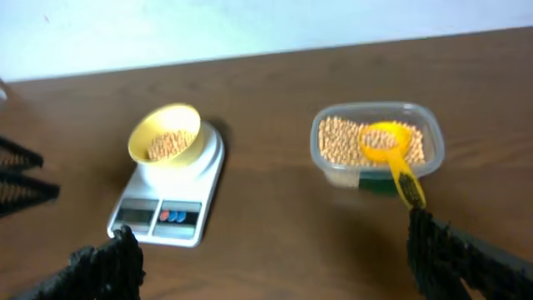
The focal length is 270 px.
Operator: Robot self-check: advance 20cm in gripper direction; still short of the bowl near x=176, y=117?
Robot: yes
Operator: Fingertips to the yellow scoop near x=391, y=155: how far? Answer in a sentence.
Robot: The yellow scoop near x=391, y=155 lies roughly 27.7cm from the fingertips.
Operator: What's the distance to the scale near x=161, y=207 from the camera position? Answer in a sentence.
Robot: The camera's distance to the scale near x=161, y=207 comes out to 40.9cm.
Operator: What direction, left or right, puts the gripper in line with the bowl near x=176, y=117? Answer in a sentence.
Robot: In this image, the bowl near x=176, y=117 sits on the gripper's left.
